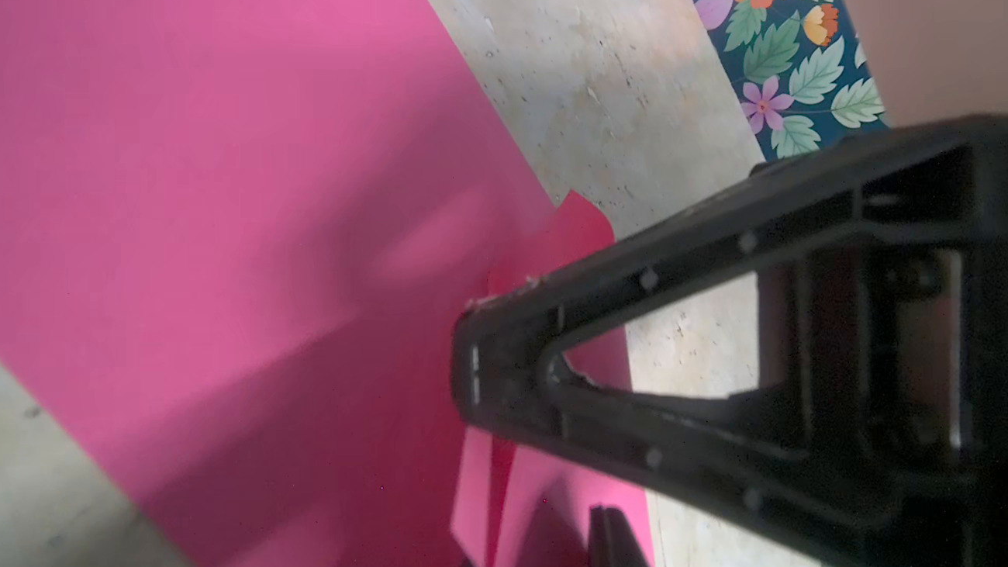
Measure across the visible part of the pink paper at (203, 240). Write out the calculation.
True span ~ 14.4 cm
Opposite edges: (39, 398), (436, 18)
Span in pixels = sqrt((436 - 39)**2 + (398 - 18)**2) = 550 px
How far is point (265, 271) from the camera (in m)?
0.11
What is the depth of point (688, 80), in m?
0.42
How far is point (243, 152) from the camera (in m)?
0.11
